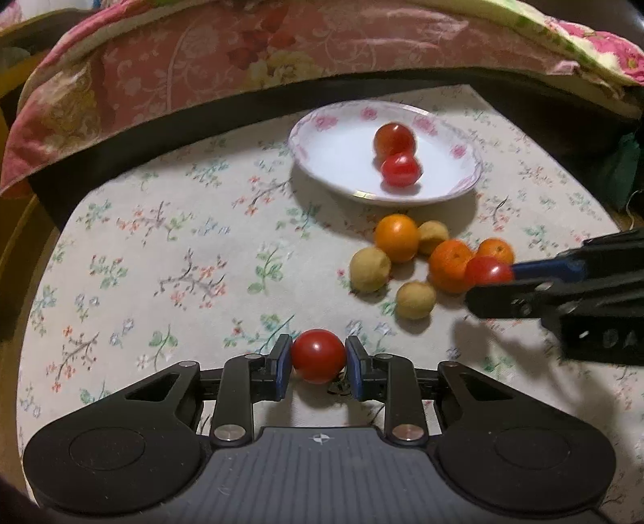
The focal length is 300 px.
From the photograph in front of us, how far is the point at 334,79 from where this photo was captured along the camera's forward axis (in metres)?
0.323

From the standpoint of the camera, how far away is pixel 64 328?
17.3 centimetres

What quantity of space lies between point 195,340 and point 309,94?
0.304 meters

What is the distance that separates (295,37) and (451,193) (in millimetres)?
249

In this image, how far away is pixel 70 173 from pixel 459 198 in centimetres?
44.7

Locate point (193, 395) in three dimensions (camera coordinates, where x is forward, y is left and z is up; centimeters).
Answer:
(8.2, 4.0, -4.1)

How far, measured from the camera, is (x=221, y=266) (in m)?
0.215

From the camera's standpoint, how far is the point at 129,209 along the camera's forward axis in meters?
0.258

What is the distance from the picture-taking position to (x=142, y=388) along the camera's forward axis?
2.86 inches

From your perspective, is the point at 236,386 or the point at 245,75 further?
the point at 245,75

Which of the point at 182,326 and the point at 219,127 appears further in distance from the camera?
the point at 219,127

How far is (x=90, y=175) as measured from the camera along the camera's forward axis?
284 mm

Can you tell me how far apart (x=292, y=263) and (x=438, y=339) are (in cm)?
11.3

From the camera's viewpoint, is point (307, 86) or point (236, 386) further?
point (307, 86)

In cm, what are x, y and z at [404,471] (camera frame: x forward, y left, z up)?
(4.5, -1.5, -3.9)

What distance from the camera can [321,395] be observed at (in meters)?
0.158

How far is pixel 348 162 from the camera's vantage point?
0.929 feet
